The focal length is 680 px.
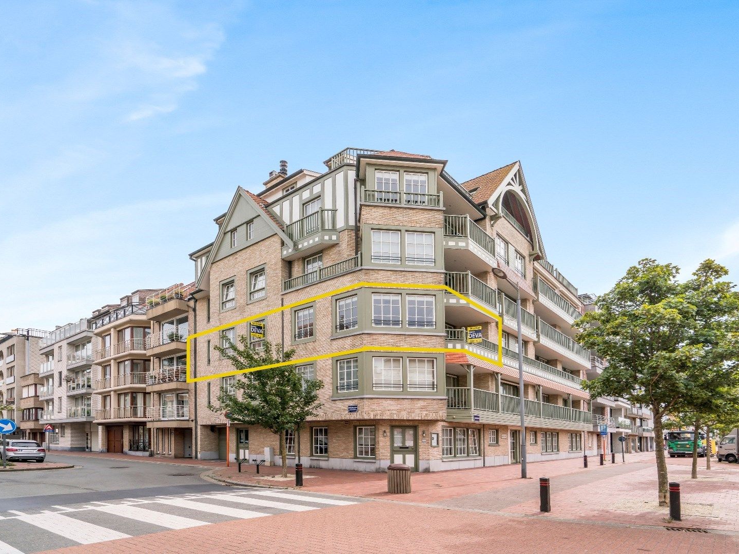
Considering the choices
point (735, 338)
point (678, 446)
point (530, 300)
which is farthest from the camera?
point (678, 446)

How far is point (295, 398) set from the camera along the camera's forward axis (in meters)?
26.2

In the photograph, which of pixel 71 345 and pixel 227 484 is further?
pixel 71 345

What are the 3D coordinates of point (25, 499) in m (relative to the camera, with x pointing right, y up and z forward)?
(-9.29, -6.01, 18.54)

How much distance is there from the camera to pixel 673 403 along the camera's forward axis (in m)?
16.3

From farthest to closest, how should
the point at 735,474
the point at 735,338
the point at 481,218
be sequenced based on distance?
the point at 481,218 > the point at 735,474 > the point at 735,338

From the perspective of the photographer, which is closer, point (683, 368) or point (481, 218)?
point (683, 368)

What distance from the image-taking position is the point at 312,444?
3227cm

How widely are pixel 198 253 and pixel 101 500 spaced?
26.3 m

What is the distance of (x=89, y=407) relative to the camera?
189ft

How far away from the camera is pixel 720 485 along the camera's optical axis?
2285 cm

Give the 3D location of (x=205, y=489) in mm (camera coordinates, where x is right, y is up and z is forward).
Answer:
(-5284, -6824, 21926)

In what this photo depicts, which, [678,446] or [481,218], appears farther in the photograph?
[678,446]

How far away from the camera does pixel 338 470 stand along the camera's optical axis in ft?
97.8

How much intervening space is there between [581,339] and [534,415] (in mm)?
22204

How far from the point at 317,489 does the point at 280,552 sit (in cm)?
1098

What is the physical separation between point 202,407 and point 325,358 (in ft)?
43.9

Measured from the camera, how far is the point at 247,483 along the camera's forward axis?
23398mm

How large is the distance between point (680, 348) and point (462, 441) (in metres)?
17.7

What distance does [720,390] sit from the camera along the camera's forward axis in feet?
51.1

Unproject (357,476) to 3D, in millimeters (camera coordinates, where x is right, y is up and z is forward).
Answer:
(-469, -7819, 26584)

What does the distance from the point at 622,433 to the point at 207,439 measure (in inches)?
1720

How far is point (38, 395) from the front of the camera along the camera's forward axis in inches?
2779
